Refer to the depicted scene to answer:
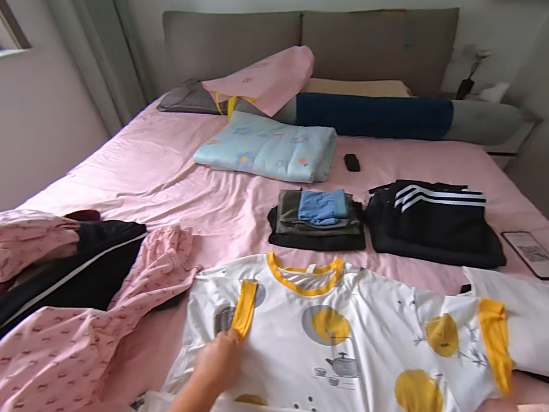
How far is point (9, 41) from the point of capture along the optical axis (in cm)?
117.2

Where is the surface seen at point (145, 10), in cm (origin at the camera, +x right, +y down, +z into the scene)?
(-83.6, -127.2, 166.2)

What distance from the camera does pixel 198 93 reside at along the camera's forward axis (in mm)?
1451

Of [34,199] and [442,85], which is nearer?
[34,199]

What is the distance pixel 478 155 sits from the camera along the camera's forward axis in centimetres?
107.8

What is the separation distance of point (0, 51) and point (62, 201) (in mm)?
965

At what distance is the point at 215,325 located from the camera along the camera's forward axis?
560mm

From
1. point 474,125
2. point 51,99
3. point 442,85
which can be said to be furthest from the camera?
point 442,85

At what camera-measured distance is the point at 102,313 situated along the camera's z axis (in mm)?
480

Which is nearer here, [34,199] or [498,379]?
[498,379]

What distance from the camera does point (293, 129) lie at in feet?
3.70

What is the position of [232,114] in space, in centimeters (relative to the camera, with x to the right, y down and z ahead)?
(-19.9, -43.6, 121.4)

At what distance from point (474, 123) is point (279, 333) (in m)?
1.24

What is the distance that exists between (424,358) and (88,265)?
0.73 m

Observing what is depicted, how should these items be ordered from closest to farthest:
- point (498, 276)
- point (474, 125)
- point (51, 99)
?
1. point (498, 276)
2. point (474, 125)
3. point (51, 99)

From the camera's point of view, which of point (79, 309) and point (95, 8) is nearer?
point (79, 309)

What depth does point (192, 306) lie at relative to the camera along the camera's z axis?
0.59 metres

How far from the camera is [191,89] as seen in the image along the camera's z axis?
1491mm

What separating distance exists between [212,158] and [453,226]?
0.84m

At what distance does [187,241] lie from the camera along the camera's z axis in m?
0.73

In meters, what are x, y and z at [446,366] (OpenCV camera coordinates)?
(0.334, 0.312, 0.496)

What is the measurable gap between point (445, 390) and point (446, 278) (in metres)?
0.27

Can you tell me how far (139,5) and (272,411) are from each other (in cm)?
220.8
